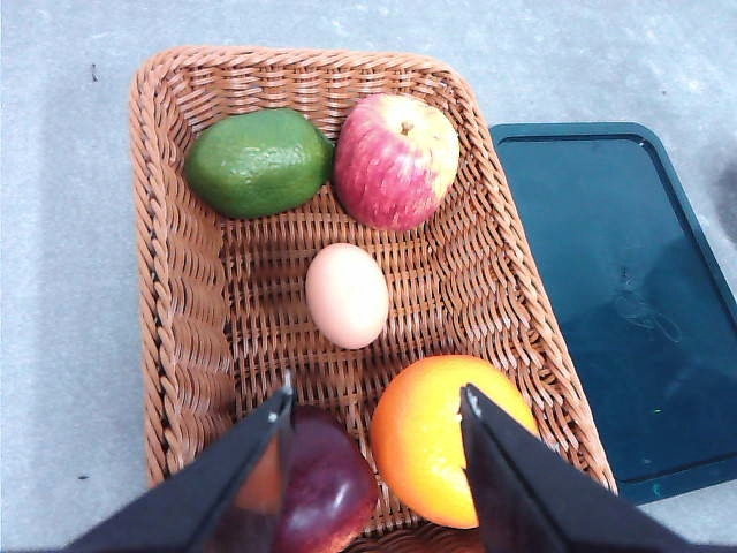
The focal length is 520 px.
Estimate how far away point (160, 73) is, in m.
0.279
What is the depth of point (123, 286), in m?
0.292
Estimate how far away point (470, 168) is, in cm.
31.6
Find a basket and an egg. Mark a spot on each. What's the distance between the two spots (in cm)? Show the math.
Basket: pixel (226, 323), depth ≈ 28.4 cm
Egg: pixel (347, 290), depth ≈ 26.6 cm
Difference in the image plane ≈ 6.9 cm
Depth difference = 28.4 - 26.6 = 1.8 cm
Distance = √(difference in the image plane² + depth difference²) = √(6.9² + 1.8²) = 7.1 cm
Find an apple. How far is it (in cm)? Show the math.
Pixel: (397, 150)
Opposite edges: (375, 227), (414, 98)
Size in pixels = √((414 - 375)² + (227 - 98)²) = 135 px
Physical size ≈ 7.6 cm
Depth = focal length × physical size / size in pixels = 520 × 7.6 / 135 = 29.3 cm
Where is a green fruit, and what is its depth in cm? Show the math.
Pixel: (261, 161)
Opposite edges: (187, 178), (333, 148)
Size in pixels = √((333 - 187)² + (178 - 148)²) = 149 px
Physical size ≈ 8.1 cm
Depth = focal length × physical size / size in pixels = 520 × 8.1 / 149 = 28.3 cm
